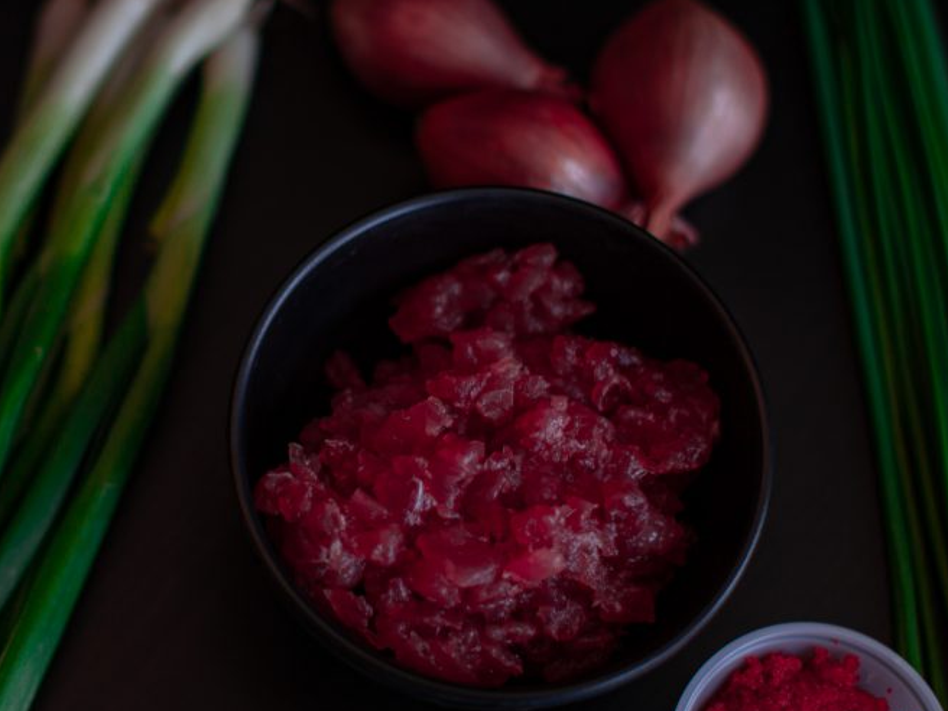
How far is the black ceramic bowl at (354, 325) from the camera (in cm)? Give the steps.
Edge pixels: (227, 454), (772, 454)
Actual size ≈ 11.7 cm
Size in the image = 772 - 227 = 545 px
Focal length ≈ 2290 px
Distance from the camera = focal length × actual size / size in the image = 2290 × 11.7 / 545 = 49.2 cm
